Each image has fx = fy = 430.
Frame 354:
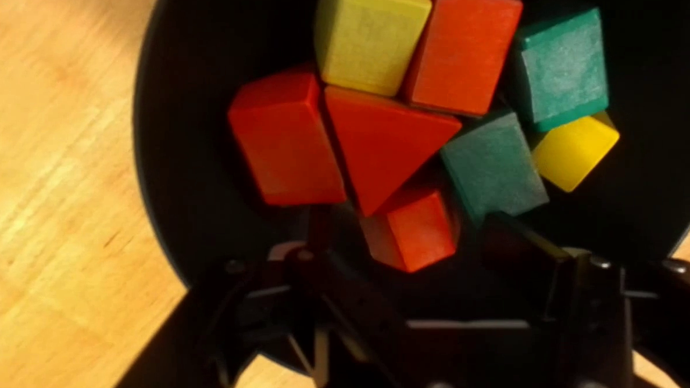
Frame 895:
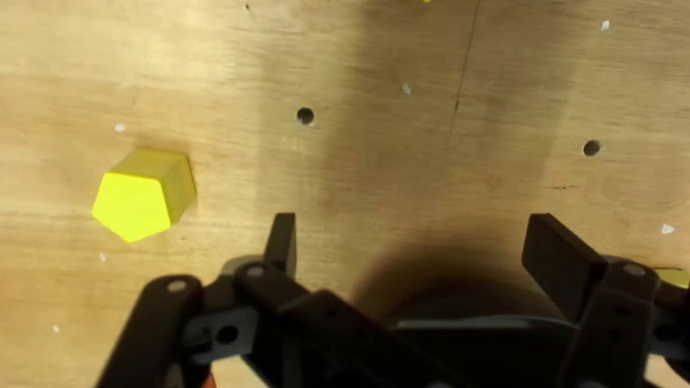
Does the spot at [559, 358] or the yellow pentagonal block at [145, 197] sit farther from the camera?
The yellow pentagonal block at [145, 197].

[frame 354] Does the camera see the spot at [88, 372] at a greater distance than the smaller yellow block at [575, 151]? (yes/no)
Yes.

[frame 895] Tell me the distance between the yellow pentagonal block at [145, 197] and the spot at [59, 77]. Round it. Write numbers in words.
Nine centimetres.

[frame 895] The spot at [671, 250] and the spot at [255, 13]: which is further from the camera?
The spot at [671, 250].

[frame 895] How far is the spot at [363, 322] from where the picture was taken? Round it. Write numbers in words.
Nine centimetres.

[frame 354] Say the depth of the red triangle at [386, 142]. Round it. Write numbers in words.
Fourteen centimetres.

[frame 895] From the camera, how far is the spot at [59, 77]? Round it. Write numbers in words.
Twenty-two centimetres.

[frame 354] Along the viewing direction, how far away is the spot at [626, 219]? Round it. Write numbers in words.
Fourteen centimetres.

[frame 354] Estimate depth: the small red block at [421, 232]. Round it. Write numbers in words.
Fifteen centimetres.

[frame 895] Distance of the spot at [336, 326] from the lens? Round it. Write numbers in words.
Nine centimetres.

